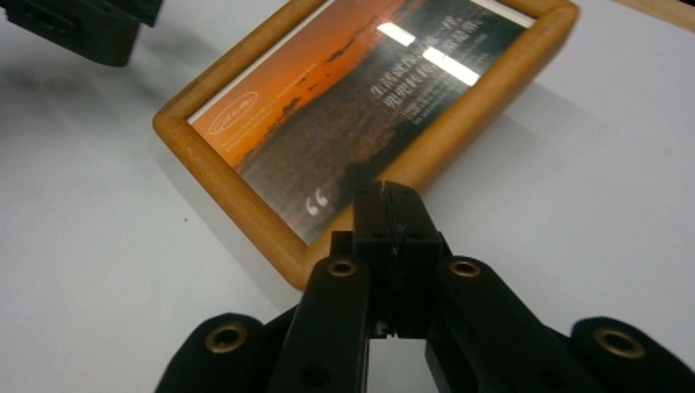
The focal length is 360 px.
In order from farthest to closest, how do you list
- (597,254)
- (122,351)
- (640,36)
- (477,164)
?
1. (640,36)
2. (477,164)
3. (597,254)
4. (122,351)

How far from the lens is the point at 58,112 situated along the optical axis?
200 millimetres

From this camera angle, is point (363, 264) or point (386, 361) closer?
point (363, 264)

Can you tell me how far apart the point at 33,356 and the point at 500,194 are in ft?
0.67

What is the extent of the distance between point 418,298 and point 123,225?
0.472 ft

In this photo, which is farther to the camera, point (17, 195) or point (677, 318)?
point (17, 195)

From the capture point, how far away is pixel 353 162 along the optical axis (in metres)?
0.14

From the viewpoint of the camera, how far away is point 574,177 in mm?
178

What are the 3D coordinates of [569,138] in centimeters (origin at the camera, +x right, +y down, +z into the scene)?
(12.1, -3.1, 19.3)

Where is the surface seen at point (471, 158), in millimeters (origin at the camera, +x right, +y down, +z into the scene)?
(64, -20, 184)

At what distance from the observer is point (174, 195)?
17.0 cm

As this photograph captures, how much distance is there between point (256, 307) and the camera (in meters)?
0.14

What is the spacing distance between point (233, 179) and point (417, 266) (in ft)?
0.33

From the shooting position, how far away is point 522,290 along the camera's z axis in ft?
0.48

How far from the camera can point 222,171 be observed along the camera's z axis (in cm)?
15.2

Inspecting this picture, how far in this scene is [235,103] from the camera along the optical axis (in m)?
0.17

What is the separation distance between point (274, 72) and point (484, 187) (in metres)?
0.12

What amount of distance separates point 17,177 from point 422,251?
0.21 m

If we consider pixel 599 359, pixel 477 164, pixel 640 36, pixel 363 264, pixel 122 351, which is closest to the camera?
pixel 599 359

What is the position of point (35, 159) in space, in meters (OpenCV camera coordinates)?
(-0.160, -0.019, 0.182)

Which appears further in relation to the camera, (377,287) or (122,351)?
(122,351)

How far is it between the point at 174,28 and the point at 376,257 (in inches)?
9.68

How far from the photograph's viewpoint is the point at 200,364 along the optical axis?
0.170ft
